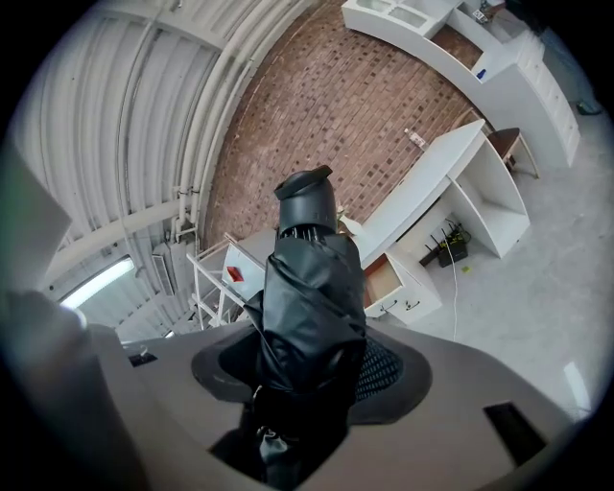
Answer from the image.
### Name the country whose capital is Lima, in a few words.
Peru

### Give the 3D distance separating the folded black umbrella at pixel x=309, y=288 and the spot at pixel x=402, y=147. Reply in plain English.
Straight line: 1362 mm.

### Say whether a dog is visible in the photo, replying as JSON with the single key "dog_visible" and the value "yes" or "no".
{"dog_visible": "no"}

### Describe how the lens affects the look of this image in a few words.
Strong fisheye distortion with dark corners

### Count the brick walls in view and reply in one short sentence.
There is one brick wall in view.

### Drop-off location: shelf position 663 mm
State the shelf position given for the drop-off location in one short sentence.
The drop-off shelf position is 663 mm.

